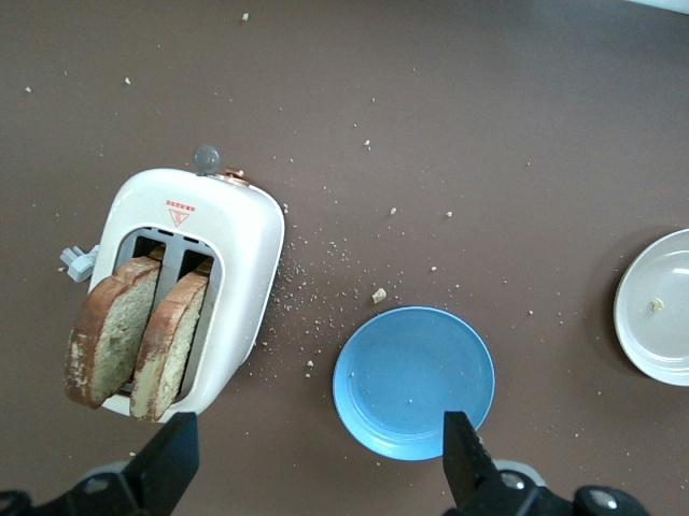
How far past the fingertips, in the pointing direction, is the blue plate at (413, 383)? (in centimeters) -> 35.2 centimeters more.
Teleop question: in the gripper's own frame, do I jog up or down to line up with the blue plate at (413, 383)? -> For pointing at the blue plate at (413, 383), the required vertical shift in the end effector's frame is down.
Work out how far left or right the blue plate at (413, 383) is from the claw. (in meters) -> 0.092 meters to the right, roughly.
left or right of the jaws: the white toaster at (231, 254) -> Confirmed: left.
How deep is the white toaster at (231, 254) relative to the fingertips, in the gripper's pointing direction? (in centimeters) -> The white toaster at (231, 254) is 18.7 centimeters ahead.
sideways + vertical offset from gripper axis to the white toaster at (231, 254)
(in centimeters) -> Go 8.7 centimeters to the left and 5.3 centimeters up.
